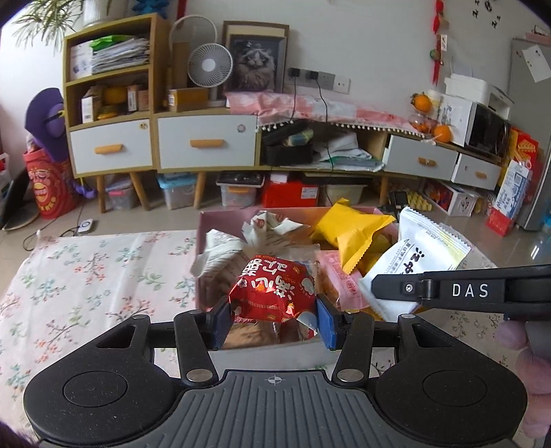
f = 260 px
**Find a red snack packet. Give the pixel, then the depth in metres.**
(273, 293), 0.127 meters

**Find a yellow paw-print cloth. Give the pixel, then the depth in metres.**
I don't see a yellow paw-print cloth.

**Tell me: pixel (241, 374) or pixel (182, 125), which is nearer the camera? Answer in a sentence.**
Pixel (241, 374) is closer to the camera.

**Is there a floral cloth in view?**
Yes.

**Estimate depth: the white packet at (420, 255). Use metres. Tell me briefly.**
Roughly 0.162 meters from the viewpoint.

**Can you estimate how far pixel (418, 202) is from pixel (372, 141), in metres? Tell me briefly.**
Roughly 0.462 meters.

